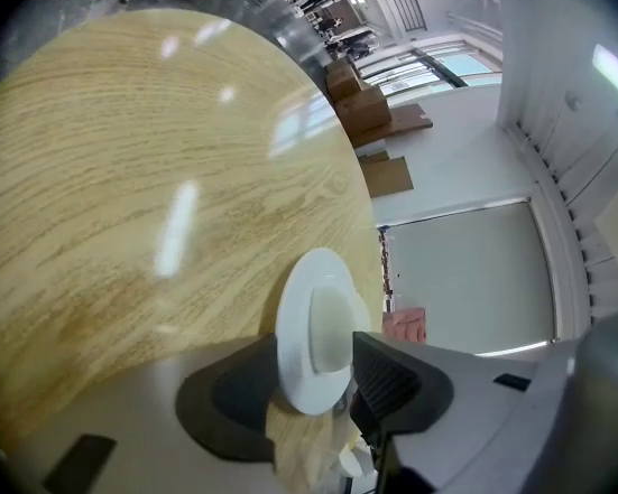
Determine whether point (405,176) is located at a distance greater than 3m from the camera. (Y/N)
N.

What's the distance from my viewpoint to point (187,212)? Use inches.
2.7in.

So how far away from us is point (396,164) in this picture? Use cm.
209.4cm.

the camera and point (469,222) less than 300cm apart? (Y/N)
Y.

